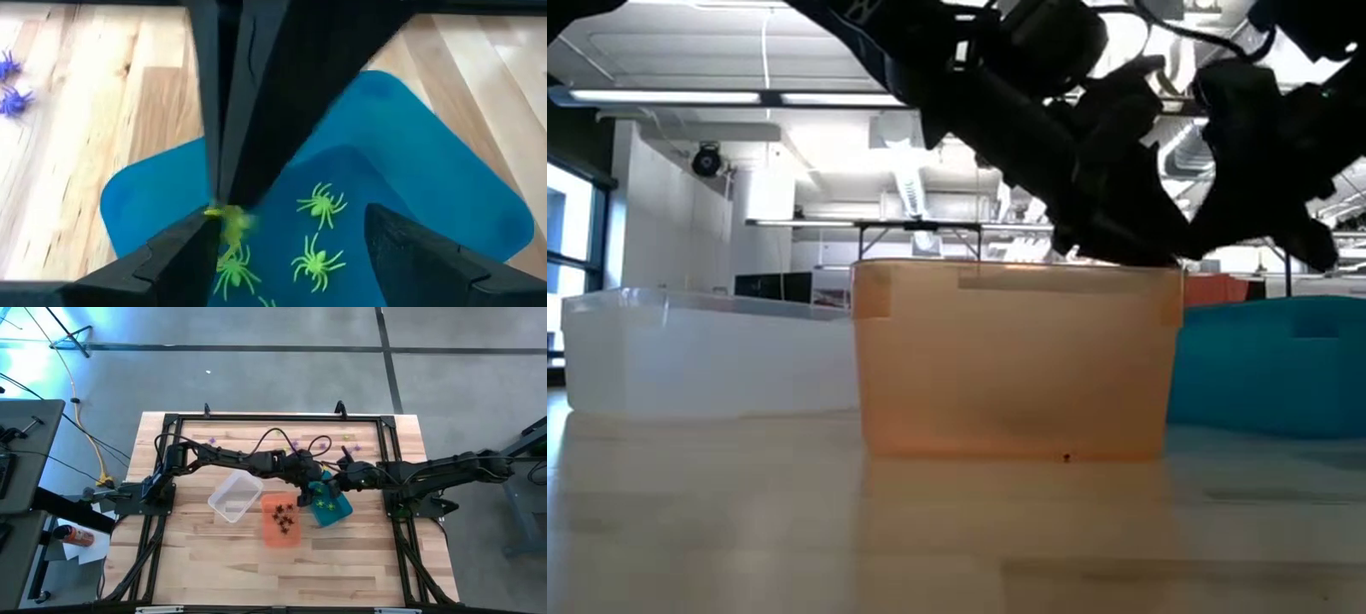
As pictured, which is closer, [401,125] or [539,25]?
[401,125]

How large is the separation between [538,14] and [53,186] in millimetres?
517

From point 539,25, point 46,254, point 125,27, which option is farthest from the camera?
point 539,25

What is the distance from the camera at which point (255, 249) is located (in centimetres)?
20.3

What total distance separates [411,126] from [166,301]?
0.184 meters

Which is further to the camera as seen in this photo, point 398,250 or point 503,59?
point 503,59

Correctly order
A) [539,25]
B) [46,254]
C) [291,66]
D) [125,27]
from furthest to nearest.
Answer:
[539,25] > [125,27] > [46,254] > [291,66]

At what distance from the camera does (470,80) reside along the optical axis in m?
0.312

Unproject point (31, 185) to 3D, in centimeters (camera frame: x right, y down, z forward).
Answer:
(-16.7, 2.2, 21.4)

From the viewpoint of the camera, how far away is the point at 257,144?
8.3 cm

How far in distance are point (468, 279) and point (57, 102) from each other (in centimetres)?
29.4

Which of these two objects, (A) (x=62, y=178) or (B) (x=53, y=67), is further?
(B) (x=53, y=67)

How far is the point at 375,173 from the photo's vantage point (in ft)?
0.790

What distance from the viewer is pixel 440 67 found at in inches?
12.50

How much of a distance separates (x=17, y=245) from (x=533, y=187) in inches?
14.48

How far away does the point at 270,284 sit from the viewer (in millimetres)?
192

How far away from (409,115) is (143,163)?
15.8 centimetres

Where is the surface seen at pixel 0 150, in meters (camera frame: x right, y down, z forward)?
(-0.199, -0.002, 0.227)

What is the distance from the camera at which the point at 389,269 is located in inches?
3.45

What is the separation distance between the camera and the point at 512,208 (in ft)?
0.538

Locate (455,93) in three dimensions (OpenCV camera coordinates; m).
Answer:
(0.168, -0.055, 0.300)

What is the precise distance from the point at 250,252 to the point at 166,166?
0.078 meters

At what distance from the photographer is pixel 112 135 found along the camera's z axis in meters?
0.243
